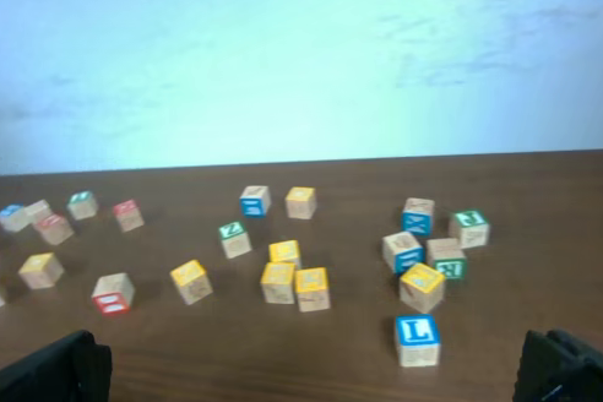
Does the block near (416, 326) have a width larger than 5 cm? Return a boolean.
False
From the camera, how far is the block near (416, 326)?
Roughly 33.8 cm from the viewpoint.
